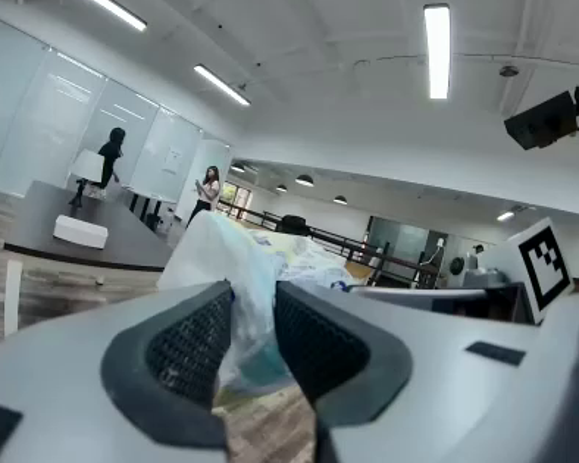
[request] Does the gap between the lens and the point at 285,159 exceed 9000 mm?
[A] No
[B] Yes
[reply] A
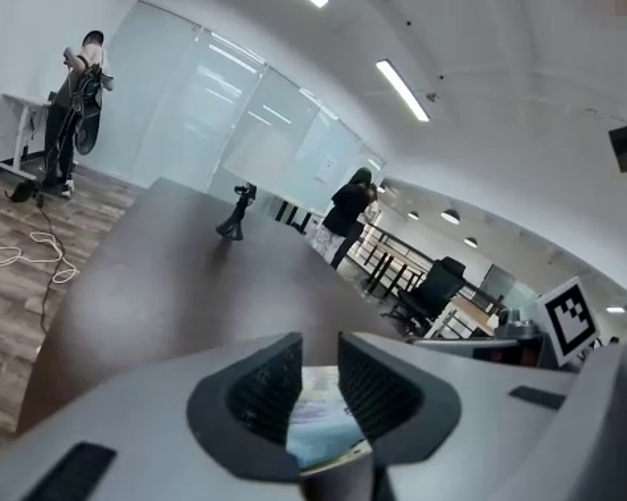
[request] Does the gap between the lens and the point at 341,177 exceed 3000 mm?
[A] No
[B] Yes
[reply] B
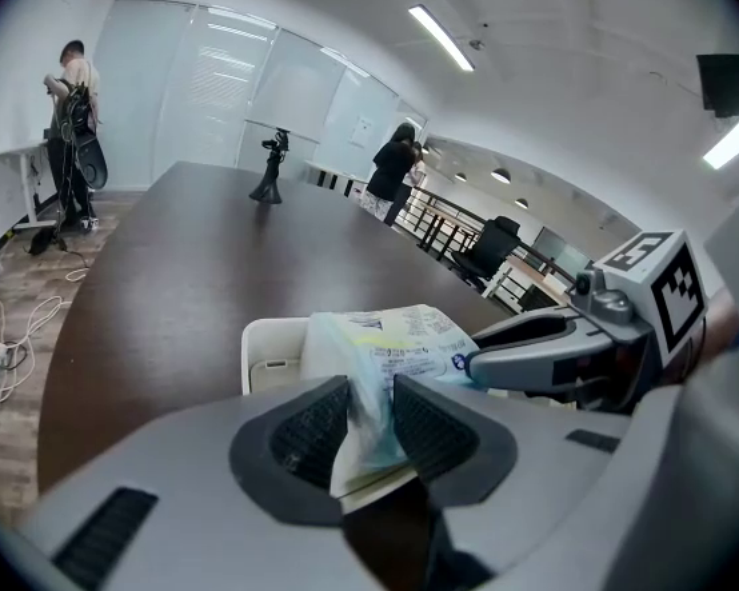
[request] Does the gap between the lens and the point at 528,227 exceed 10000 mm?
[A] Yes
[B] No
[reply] B
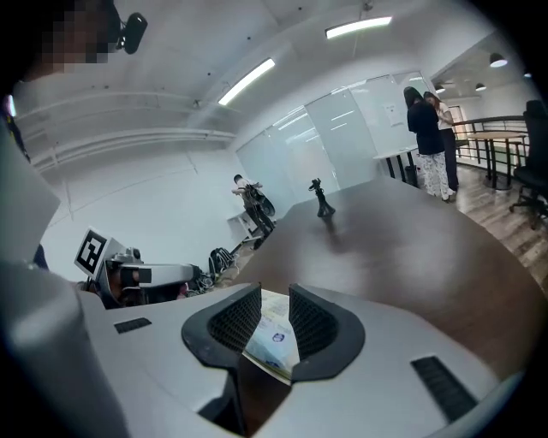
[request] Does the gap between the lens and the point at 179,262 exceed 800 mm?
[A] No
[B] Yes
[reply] B
